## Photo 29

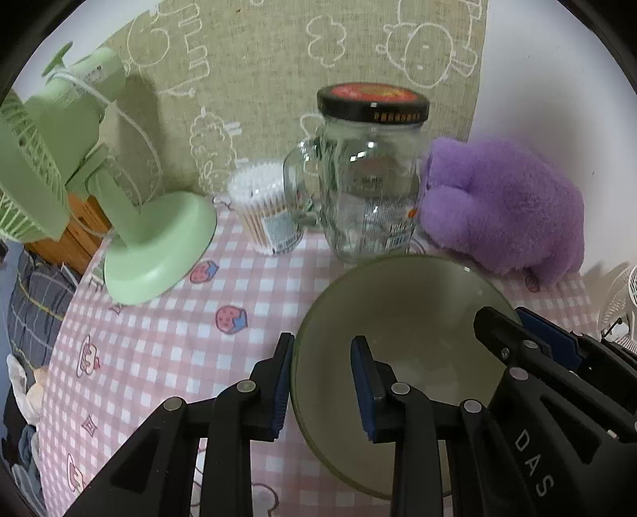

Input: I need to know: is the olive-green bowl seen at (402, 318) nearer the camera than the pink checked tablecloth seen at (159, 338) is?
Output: yes
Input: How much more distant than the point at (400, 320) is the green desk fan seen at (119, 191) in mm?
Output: 41mm
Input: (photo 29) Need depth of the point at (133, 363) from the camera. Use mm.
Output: 169mm
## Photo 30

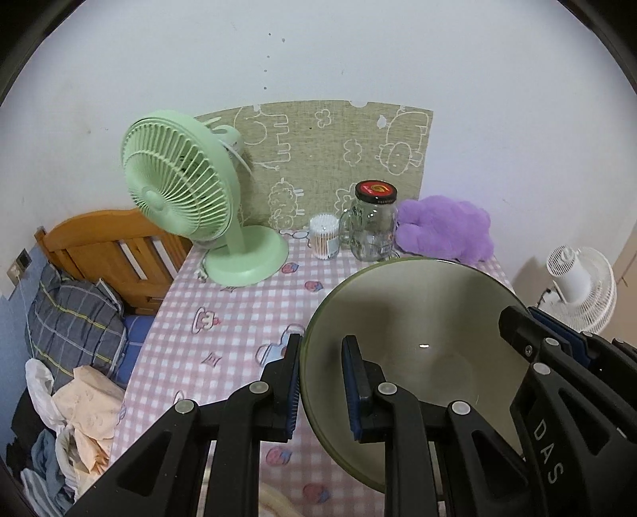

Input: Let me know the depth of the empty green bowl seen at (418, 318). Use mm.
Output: 140mm
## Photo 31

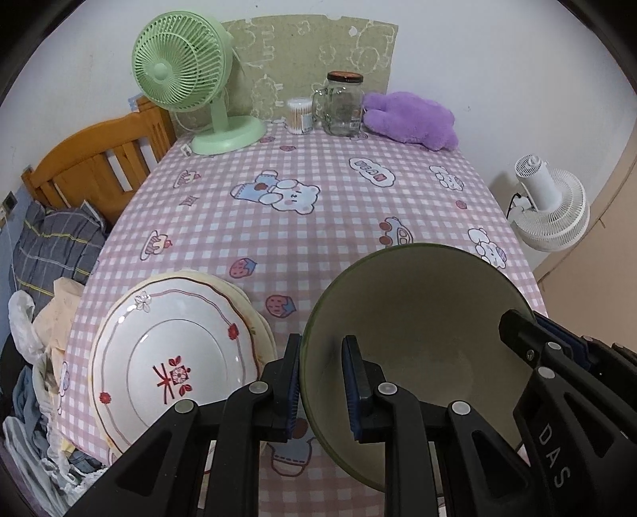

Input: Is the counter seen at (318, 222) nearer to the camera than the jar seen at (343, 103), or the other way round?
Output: the counter
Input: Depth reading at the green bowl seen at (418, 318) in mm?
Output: 138mm
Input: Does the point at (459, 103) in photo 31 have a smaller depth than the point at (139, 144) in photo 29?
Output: no
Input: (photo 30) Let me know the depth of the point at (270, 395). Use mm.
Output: 74mm
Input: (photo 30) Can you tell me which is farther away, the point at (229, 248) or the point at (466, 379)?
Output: the point at (229, 248)
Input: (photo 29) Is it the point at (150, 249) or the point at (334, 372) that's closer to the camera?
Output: the point at (334, 372)
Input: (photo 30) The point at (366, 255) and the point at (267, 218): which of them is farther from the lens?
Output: the point at (267, 218)
